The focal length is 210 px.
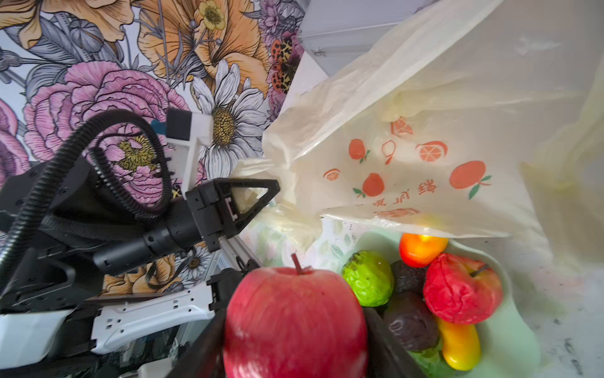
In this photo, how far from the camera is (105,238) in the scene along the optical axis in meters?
0.183

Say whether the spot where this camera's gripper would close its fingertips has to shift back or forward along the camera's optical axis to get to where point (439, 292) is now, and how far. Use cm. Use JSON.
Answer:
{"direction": "forward", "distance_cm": 13.8}

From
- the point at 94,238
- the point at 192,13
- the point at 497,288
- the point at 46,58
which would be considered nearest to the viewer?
the point at 94,238

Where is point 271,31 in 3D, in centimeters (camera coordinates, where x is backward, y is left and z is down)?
(-63.9, 7.4, -47.9)

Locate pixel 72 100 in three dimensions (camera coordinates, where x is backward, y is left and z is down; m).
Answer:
(-0.443, 0.467, -0.198)

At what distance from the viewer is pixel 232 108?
2.120 ft

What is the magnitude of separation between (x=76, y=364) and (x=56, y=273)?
0.247 meters

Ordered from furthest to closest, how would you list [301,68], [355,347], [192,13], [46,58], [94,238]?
[301,68] → [192,13] → [46,58] → [94,238] → [355,347]

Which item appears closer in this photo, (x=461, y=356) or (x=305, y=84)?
(x=461, y=356)

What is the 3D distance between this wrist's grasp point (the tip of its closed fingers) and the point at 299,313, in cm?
3.0

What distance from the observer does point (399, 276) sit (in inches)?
11.71

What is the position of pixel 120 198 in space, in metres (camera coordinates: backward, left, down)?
(-0.184, 0.153, -0.002)

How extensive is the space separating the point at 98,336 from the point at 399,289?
0.486 m

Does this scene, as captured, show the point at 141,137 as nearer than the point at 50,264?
No

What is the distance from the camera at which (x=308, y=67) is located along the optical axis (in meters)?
0.627

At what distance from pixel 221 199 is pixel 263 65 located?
58.5 cm

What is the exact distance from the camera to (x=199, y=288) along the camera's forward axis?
1.409 ft

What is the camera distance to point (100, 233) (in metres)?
0.179

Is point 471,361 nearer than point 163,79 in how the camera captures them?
Yes

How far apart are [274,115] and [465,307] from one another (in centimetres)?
69.5

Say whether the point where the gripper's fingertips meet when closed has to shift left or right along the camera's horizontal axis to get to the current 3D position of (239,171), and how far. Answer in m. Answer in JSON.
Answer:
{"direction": "left", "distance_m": 0.073}

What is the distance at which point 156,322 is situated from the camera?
38.7 centimetres

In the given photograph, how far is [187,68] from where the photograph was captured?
543mm

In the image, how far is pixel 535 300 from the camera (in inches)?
9.75

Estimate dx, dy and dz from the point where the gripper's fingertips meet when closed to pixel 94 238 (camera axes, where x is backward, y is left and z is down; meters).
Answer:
(-0.097, 0.181, -0.018)

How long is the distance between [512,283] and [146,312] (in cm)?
56.5

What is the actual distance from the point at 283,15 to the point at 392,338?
81.5 cm
